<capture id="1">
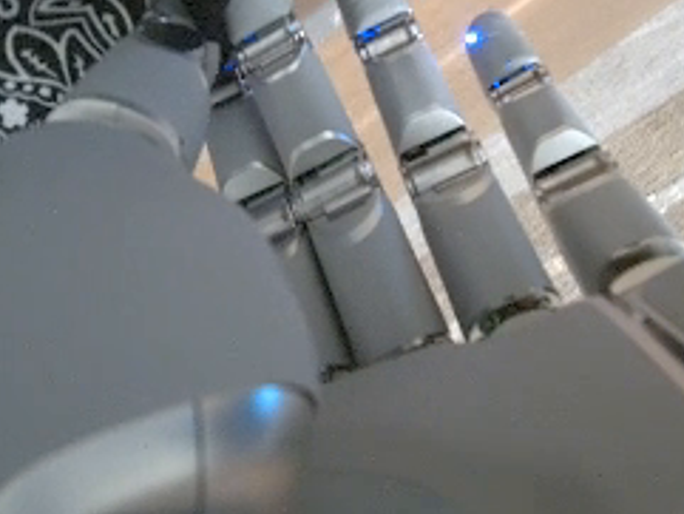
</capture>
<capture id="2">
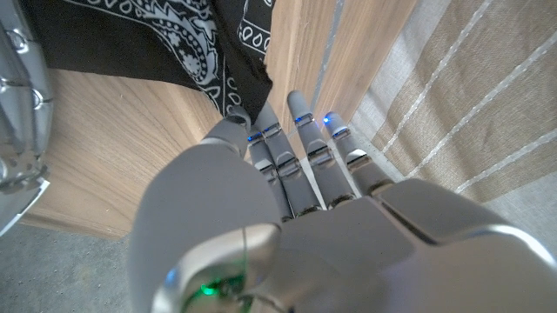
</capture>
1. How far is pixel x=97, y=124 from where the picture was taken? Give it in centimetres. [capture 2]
19.6
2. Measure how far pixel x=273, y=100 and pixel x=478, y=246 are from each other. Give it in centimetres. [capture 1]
4.9
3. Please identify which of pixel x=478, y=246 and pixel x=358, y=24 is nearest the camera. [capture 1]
pixel x=478, y=246
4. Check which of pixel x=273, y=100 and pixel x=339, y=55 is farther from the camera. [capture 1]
pixel x=339, y=55
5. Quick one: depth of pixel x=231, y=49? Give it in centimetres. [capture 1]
12.6
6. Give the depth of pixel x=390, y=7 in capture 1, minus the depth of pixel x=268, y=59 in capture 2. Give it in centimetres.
-13.3
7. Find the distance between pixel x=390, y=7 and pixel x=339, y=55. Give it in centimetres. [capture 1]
10.9
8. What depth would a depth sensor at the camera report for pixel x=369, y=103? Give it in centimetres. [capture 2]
63.4
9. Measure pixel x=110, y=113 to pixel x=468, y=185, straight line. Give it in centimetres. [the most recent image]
73.5
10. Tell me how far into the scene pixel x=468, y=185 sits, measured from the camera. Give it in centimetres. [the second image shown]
49.6
